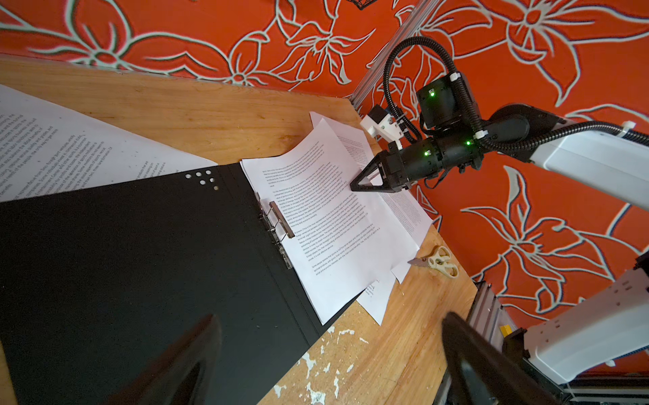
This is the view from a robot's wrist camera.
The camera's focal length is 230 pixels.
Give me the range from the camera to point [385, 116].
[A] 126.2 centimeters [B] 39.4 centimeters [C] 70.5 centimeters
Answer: B
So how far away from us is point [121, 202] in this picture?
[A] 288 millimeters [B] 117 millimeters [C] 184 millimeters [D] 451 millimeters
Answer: A
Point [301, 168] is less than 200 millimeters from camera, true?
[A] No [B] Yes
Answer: A
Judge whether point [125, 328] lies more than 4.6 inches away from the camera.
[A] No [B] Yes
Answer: B
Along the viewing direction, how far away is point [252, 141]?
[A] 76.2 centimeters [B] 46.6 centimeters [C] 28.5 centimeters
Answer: B
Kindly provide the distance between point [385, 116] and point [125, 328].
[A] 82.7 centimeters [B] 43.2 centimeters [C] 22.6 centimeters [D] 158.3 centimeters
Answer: B
